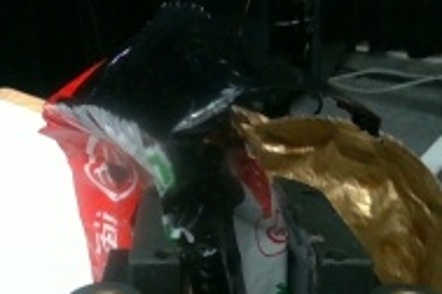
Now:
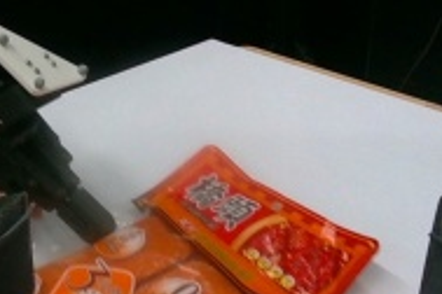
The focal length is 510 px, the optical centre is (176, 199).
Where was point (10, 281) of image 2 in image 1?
on the gripper
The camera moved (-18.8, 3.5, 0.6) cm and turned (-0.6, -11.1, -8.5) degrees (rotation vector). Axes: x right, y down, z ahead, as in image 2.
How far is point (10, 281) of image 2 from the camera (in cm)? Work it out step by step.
In image 1: it moves with the camera, so can't triangulate
Depth by eye ~ 8.5 cm
